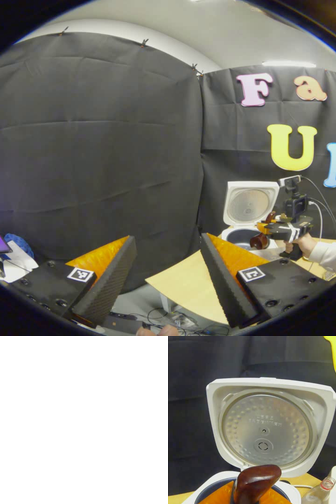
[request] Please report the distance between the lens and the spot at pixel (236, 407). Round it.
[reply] 23 centimetres
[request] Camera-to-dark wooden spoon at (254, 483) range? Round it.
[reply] 8 centimetres
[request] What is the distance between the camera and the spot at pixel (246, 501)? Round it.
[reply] 8 centimetres
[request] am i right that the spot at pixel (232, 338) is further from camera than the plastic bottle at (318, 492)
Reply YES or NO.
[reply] YES
